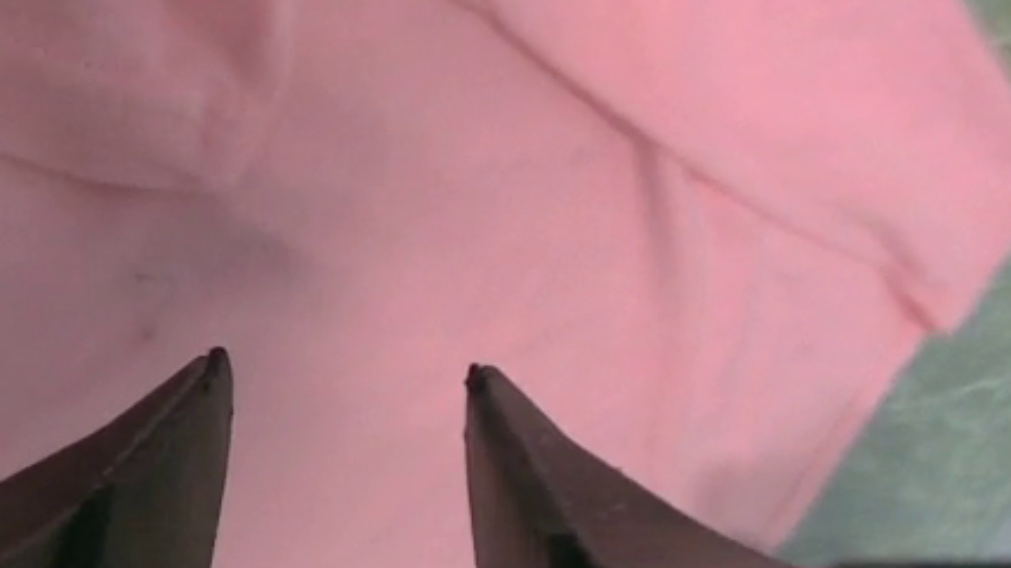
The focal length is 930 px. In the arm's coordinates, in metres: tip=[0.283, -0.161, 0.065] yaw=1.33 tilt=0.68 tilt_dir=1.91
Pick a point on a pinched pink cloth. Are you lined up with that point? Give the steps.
Pinched pink cloth: at (378, 45)
Spot straight below the gripper: (196, 232)
Offset right in the image ~ 0.043 m
Offset up in the image ~ 0.033 m
Image right, in the arm's axes = (cos(yaw), sin(yaw)) = (cos(1.33), sin(1.33)) = (0.238, 0.971)
Image up, in the arm's axes = (-sin(yaw), cos(yaw)) = (-0.971, 0.238)
Move = offset right * image right + offset up * image up = 0.043 * (0.238, 0.971) + 0.033 * (-0.971, 0.238) = (-0.022, 0.050) m
New position = tip + move = (0.283, -0.161) + (-0.022, 0.050) = (0.261, -0.111) m
Distance to move = sqrt((-0.022)**2 + 0.050**2) = 0.055 m
Lined up (within 0.02 m)? 0.055 >= 0.02, so no
